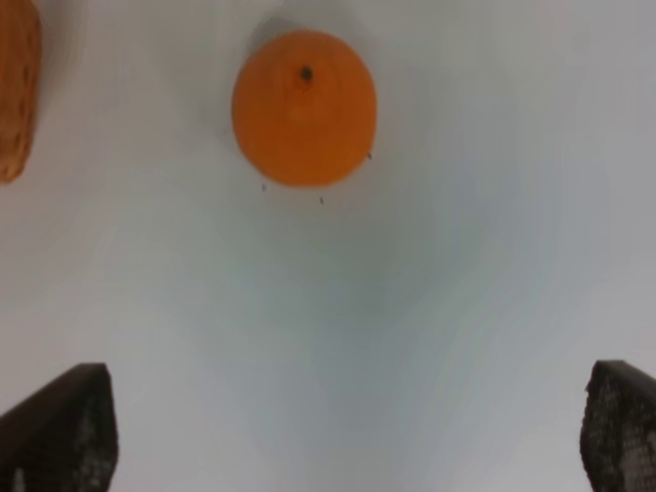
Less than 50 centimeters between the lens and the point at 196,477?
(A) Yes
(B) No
(A) Yes
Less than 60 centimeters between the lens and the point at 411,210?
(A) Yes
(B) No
(A) Yes
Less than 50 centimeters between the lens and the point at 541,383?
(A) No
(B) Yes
(B) Yes
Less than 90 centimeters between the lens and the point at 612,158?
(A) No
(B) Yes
(B) Yes
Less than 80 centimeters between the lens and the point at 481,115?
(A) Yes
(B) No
(A) Yes
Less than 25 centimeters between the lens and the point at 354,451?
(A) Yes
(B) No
(B) No
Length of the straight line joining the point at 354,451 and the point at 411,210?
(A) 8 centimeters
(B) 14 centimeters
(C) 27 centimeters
(B) 14 centimeters
